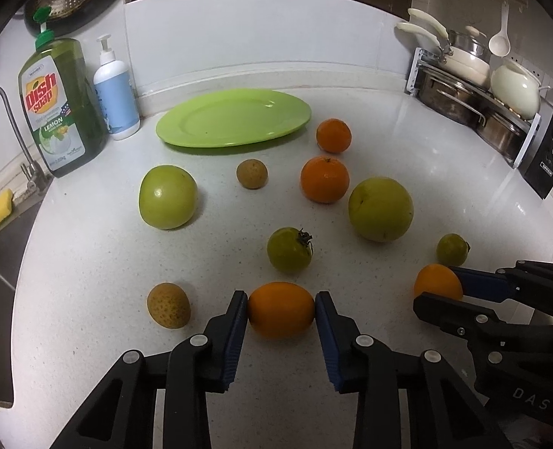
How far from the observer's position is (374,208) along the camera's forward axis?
0.144 metres

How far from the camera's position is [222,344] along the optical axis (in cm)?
7.6

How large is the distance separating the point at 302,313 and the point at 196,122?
0.306 meters

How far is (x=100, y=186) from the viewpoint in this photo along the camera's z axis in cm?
22.1

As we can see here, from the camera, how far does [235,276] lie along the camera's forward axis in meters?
0.150

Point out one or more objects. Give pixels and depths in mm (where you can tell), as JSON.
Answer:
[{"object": "bare green plate", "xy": [233, 118], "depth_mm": 312}, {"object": "dish soap bottle", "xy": [57, 106]}, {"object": "pump bottle", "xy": [115, 95], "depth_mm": 246}, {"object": "orange", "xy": [281, 314], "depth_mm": 104}]

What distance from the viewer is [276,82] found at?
427 mm

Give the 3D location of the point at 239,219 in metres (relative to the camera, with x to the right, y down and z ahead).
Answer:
(-0.030, -0.004, 0.184)

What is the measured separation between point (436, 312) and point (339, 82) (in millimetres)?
553

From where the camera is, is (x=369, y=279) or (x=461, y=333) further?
(x=369, y=279)

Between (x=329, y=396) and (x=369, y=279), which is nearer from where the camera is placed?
(x=329, y=396)

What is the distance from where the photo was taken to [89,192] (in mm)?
215

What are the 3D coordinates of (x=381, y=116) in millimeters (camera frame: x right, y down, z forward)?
(193, -205, 368)

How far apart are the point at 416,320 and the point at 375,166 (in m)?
0.176

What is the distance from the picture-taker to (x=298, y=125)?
0.859 feet

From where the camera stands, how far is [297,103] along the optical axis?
0.323 meters

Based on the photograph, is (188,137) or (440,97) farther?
(440,97)

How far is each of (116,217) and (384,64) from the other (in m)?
0.702
